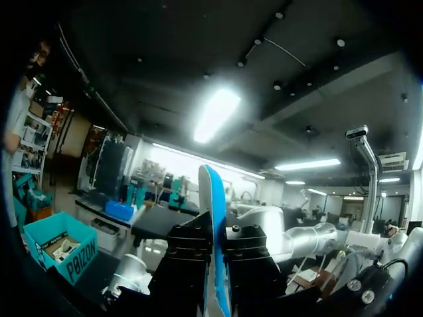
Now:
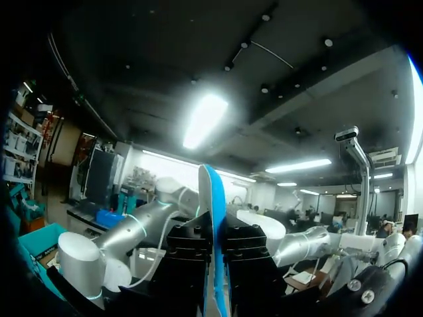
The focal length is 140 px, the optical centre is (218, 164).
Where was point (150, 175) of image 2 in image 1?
[159, 168]
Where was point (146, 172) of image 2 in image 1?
[155, 165]
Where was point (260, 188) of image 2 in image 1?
[269, 184]
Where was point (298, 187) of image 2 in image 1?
[306, 186]
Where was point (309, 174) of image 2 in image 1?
[318, 174]
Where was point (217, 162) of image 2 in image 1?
[227, 157]
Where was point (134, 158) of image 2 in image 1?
[144, 150]
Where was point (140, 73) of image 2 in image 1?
[152, 67]
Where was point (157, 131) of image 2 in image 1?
[168, 125]
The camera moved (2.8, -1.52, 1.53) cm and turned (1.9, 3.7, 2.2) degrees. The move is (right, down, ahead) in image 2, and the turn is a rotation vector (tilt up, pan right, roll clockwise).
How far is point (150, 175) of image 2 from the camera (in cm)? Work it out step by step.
Match in image 1: (159, 168)
Lens distortion: too large to triangulate
Estimated depth ≈ 568.1 cm
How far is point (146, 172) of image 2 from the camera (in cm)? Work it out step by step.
Match in image 1: (155, 165)
Lens distortion: too large to triangulate
Estimated depth ≈ 565.5 cm
